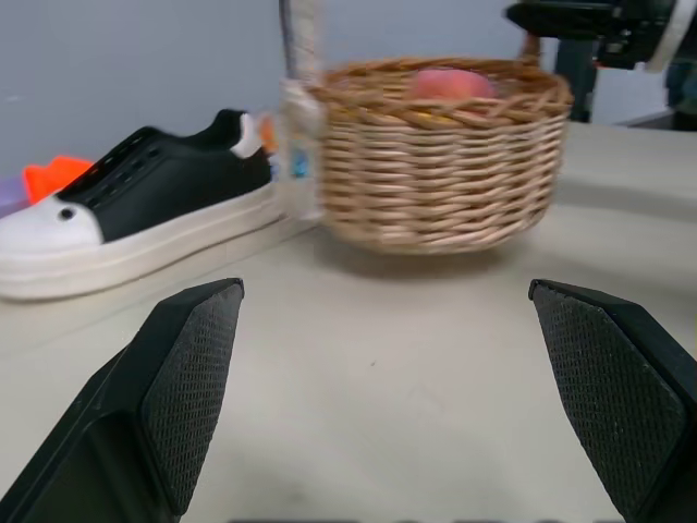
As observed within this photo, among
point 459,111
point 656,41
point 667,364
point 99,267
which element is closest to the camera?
point 667,364

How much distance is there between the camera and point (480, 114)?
249 millimetres

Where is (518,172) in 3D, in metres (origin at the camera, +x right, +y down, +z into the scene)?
(0.111, -0.060, 0.278)

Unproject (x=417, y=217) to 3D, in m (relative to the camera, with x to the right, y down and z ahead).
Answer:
(0.044, -0.030, 0.274)

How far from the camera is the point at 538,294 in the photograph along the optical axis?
101 mm

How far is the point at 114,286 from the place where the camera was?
349 mm

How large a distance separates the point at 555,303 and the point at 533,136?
21.0cm

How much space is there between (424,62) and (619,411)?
361mm

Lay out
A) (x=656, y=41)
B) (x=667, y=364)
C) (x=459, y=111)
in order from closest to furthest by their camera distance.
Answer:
1. (x=667, y=364)
2. (x=459, y=111)
3. (x=656, y=41)

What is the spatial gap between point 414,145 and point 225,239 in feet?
0.71

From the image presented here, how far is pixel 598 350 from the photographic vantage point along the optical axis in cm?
7.6

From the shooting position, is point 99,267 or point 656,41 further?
point 99,267

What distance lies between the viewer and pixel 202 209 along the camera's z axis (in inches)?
14.91

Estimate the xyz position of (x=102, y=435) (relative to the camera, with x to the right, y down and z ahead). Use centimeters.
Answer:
(-3.2, 2.2, 5.5)

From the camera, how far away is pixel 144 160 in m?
0.36

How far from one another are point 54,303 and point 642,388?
39.1 cm

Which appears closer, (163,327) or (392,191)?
(163,327)

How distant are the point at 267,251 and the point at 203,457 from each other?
1.008 feet

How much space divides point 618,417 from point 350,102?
0.743 ft

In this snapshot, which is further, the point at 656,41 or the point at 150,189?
the point at 150,189

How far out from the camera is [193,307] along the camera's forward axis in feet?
0.24

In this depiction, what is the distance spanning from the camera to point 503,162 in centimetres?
26.7

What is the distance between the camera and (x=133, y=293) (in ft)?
1.11
